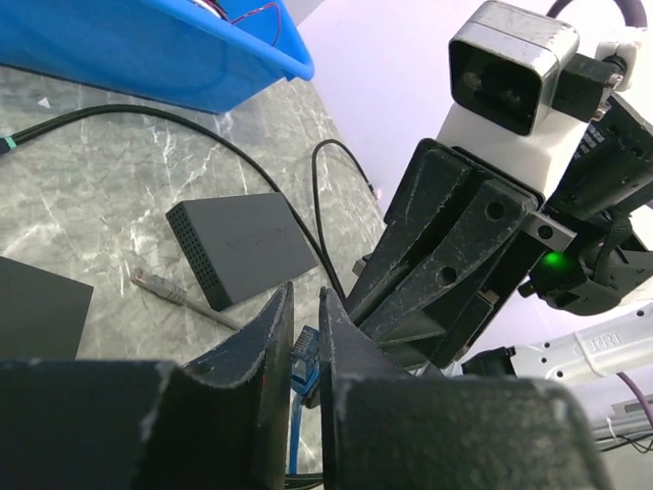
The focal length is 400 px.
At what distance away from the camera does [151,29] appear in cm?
30.3

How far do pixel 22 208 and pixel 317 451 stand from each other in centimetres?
28.7

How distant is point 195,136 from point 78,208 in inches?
7.17

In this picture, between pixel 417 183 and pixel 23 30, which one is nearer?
pixel 417 183

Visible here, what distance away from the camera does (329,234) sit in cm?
59.1

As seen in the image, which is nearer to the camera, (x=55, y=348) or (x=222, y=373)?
(x=222, y=373)

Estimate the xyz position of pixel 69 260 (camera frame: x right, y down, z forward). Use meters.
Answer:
(-0.173, 0.009, 0.268)

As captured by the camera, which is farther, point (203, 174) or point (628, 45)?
point (203, 174)

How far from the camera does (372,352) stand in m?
0.087

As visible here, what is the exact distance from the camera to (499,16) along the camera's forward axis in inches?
5.90

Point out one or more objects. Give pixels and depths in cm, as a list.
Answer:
- black slab (36, 306): 21.6 cm

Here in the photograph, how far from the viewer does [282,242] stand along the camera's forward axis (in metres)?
0.435

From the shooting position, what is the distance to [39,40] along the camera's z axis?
0.280 meters

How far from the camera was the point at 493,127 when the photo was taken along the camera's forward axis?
17.7 centimetres

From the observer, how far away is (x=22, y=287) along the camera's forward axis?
0.215 meters

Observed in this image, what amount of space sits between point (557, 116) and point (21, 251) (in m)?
0.301

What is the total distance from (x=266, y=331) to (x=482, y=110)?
141mm

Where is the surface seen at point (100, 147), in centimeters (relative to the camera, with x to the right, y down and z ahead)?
(-18.7, -8.3, 33.0)
